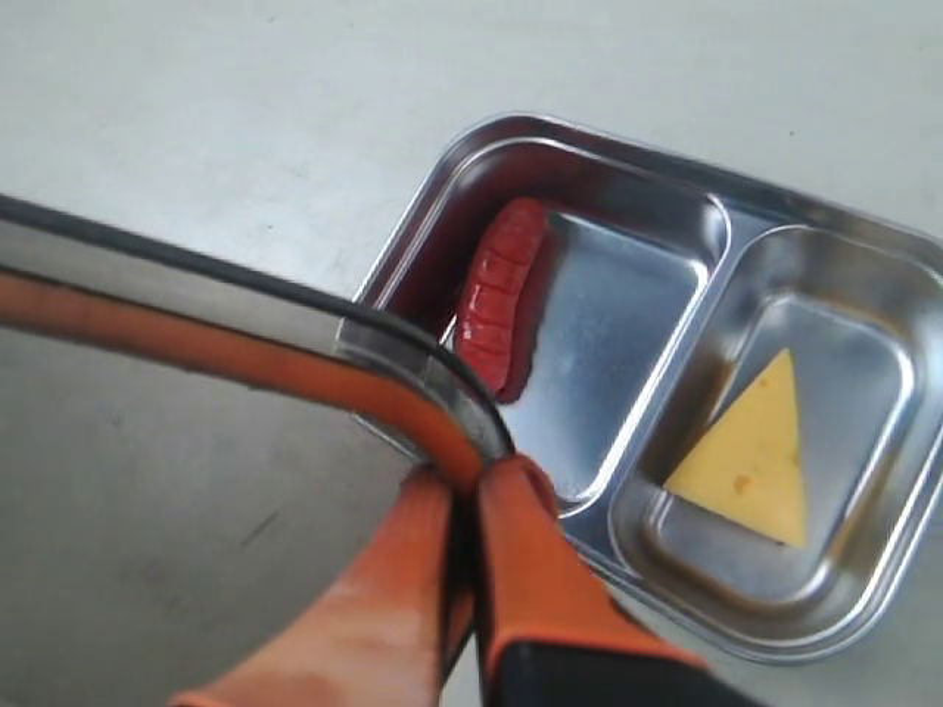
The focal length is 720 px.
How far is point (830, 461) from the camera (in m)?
0.28
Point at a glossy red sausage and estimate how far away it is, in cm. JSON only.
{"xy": [489, 312], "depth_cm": 32.9}
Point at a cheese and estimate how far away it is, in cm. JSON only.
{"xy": [741, 472], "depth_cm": 26.5}
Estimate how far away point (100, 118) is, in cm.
50.1
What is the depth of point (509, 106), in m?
0.39
